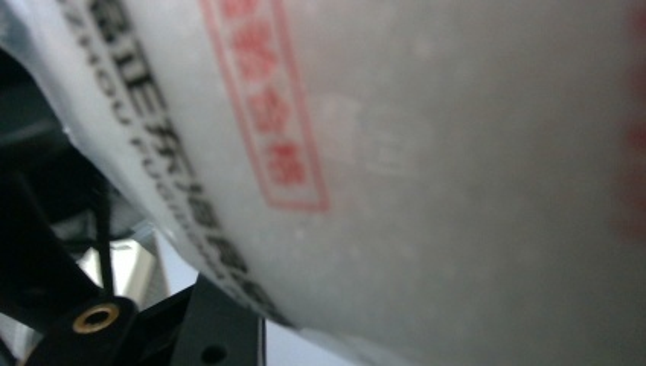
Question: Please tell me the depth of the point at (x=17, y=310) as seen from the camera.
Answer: roughly 27.6 cm

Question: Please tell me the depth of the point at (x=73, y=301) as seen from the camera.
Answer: roughly 29.9 cm

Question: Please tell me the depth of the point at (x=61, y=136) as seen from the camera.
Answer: roughly 20.0 cm

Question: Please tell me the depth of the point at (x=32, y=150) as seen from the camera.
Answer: roughly 19.0 cm

